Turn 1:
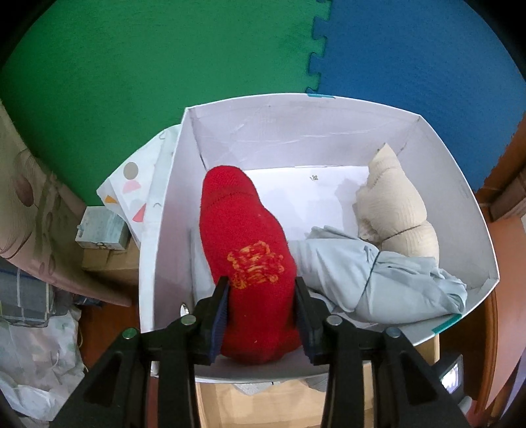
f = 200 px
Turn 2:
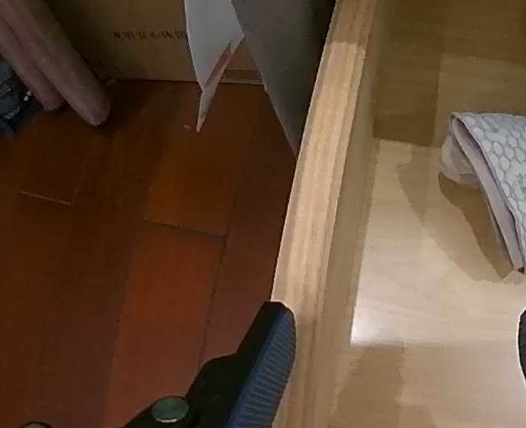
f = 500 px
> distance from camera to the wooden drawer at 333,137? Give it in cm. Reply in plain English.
That's 16.2 cm.
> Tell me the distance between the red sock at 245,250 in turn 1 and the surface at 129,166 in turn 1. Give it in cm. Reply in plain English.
Estimated: 33.4 cm.
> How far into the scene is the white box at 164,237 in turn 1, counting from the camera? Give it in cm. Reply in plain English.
I'd estimate 12.4 cm.
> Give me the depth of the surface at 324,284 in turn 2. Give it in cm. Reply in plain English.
Looks like 15.1 cm.
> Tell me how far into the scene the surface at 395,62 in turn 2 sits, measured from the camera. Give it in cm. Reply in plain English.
The surface at 395,62 in turn 2 sits about 24.6 cm away.
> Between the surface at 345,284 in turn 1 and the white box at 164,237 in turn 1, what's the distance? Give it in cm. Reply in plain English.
They're about 14.0 cm apart.
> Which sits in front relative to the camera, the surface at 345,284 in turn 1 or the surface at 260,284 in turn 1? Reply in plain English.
It looks like the surface at 260,284 in turn 1 is nearer.
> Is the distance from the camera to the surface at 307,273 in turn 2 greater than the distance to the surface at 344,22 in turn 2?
no
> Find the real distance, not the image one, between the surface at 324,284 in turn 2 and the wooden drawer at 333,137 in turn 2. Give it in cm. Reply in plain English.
roughly 4.8 cm
